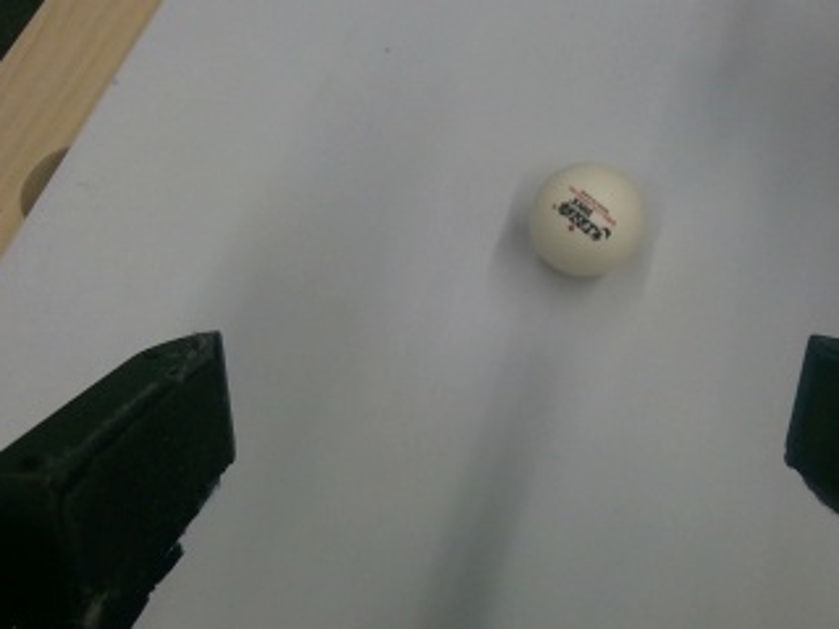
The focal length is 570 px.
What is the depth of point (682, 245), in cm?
22.4
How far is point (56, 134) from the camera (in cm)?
28.9
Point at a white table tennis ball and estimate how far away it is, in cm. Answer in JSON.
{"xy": [588, 210], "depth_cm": 18.9}
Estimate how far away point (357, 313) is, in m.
0.227
